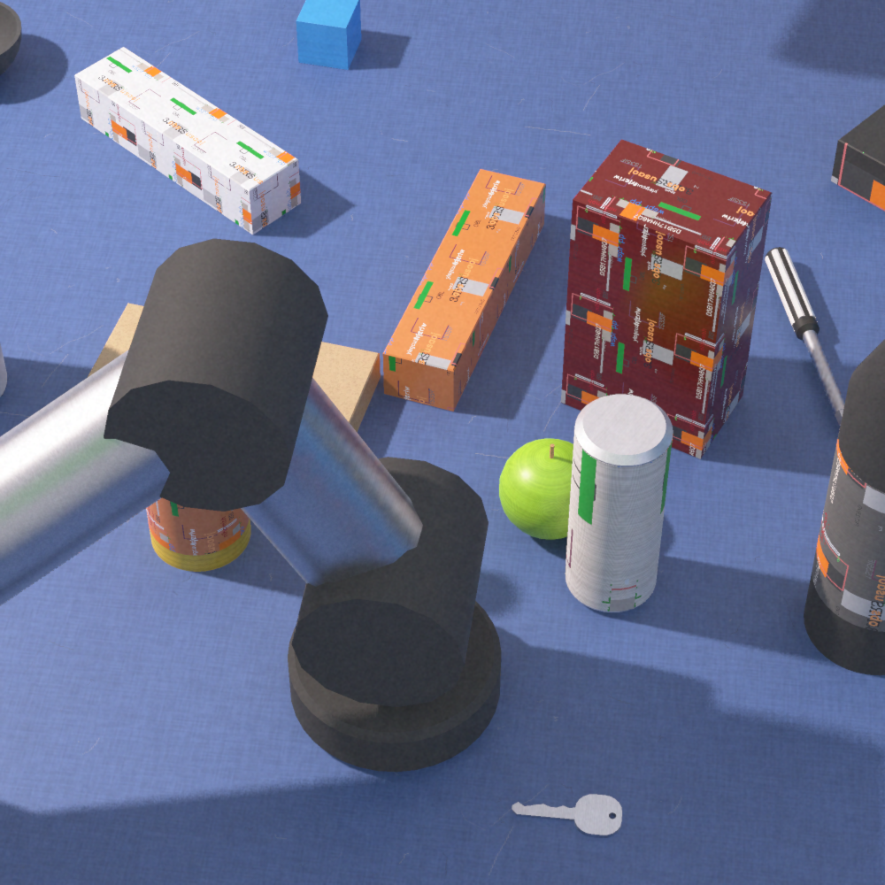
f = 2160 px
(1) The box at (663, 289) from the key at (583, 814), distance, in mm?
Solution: Approximately 307 mm
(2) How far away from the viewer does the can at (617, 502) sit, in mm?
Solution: Approximately 1176 mm
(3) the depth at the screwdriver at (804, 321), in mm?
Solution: Approximately 1393 mm
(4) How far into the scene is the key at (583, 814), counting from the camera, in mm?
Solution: Approximately 1154 mm
